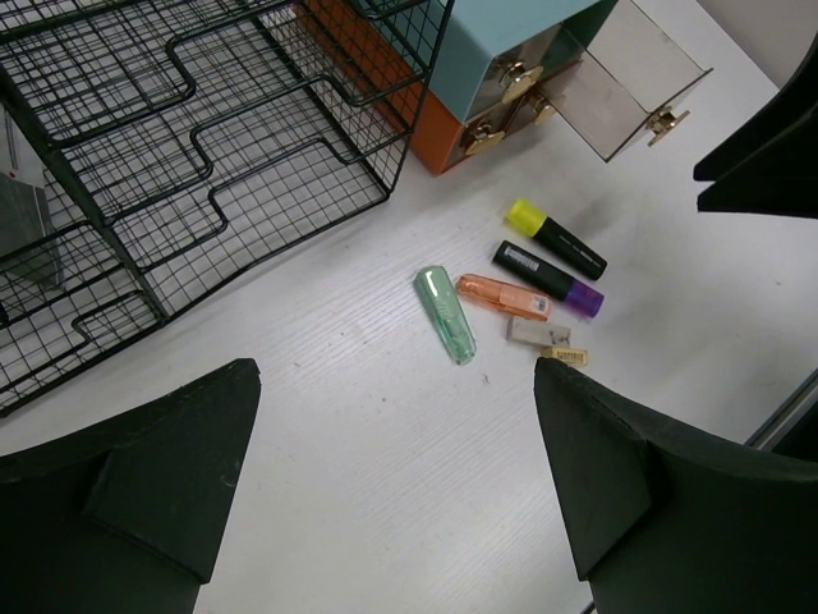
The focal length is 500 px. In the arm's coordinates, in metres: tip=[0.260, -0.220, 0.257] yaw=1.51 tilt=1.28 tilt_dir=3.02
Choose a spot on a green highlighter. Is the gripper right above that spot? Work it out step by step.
Green highlighter: pixel (432, 284)
Spot straight below the gripper: (342, 457)
Offset right in the picture ~ 0.069 m
Offset up in the picture ~ 0.139 m
Picture right, in the arm's axes = (cos(yaw), sin(yaw)) = (cos(1.51), sin(1.51)) = (0.061, 0.998)
Picture up, in the arm's axes = (-sin(yaw), cos(yaw)) = (-0.998, 0.061)
Move = offset right * picture right + offset up * picture up = 0.069 * (0.061, 0.998) + 0.139 * (-0.998, 0.061) = (-0.135, 0.077) m
Goal = tip + move = (0.260, -0.220) + (-0.135, 0.077) = (0.125, -0.143) m
Distance to move = sqrt((-0.135)**2 + 0.077**2) = 0.155 m
Lined up (within 0.02 m)? 0.155 >= 0.02, so no
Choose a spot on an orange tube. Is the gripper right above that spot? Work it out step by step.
Orange tube: pixel (504, 297)
Spot straight below the gripper: (342, 457)
Offset right in the picture ~ 0.132 m
Offset up in the picture ~ 0.133 m
Picture right, in the arm's axes = (cos(yaw), sin(yaw)) = (cos(1.51), sin(1.51)) = (0.061, 0.998)
Picture up, in the arm's axes = (-sin(yaw), cos(yaw)) = (-0.998, 0.061)
Move = offset right * picture right + offset up * picture up = 0.132 * (0.061, 0.998) + 0.133 * (-0.998, 0.061) = (-0.125, 0.140) m
Goal = tip + move = (0.260, -0.220) + (-0.125, 0.140) = (0.135, -0.080) m
Distance to move = sqrt((-0.125)**2 + 0.140**2) = 0.188 m
Lined up (within 0.02 m)? 0.188 >= 0.02, so no
